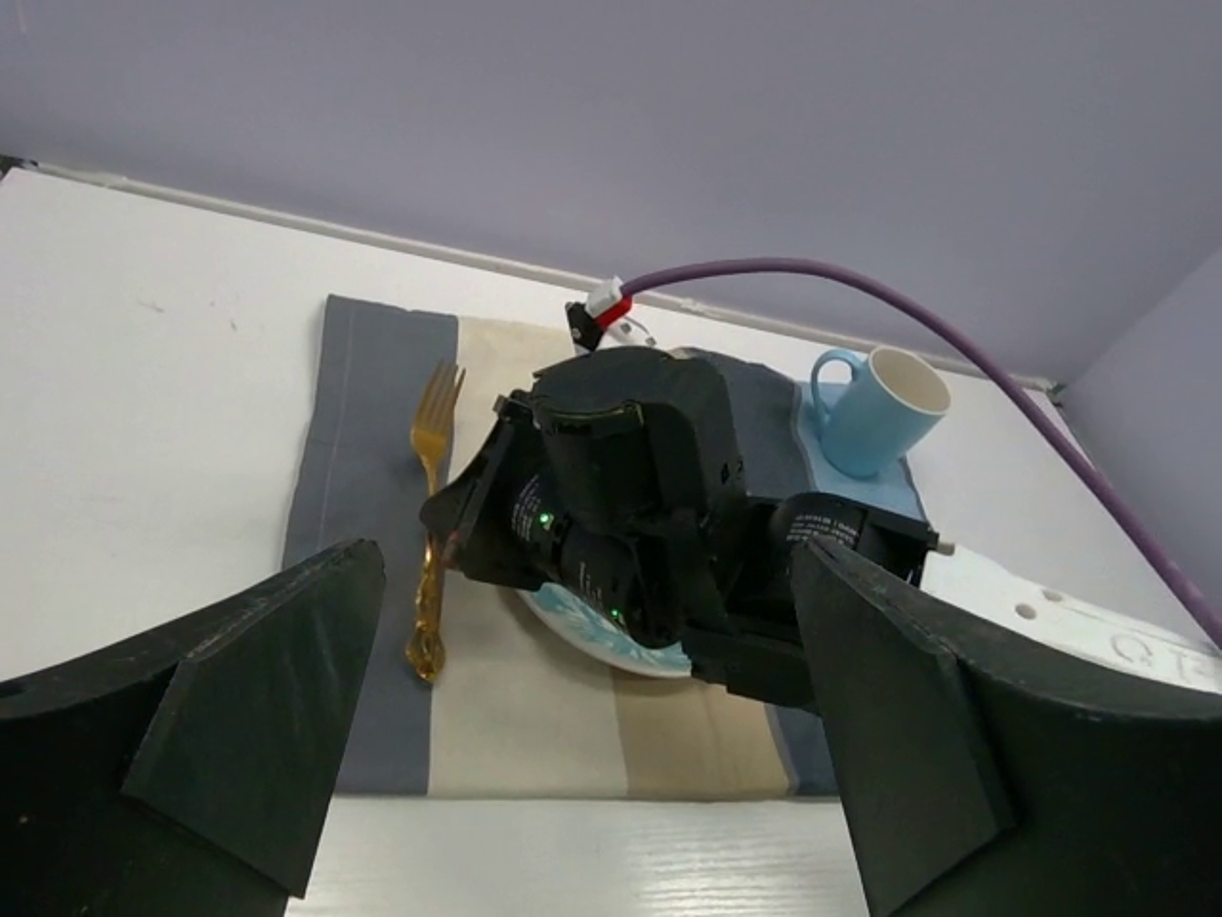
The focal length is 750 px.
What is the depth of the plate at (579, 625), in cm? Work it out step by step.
Real size ≈ 11.8 cm
Edges: (519, 593), (686, 675)
Size in the image = √((686 - 519)² + (675 - 593)²) = 186 px
Distance = focal length · real size / size in the image = 750 · 11.8 / 186 = 47.6 cm
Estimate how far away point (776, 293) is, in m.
0.818
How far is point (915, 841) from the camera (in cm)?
9.4
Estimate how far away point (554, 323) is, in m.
0.692
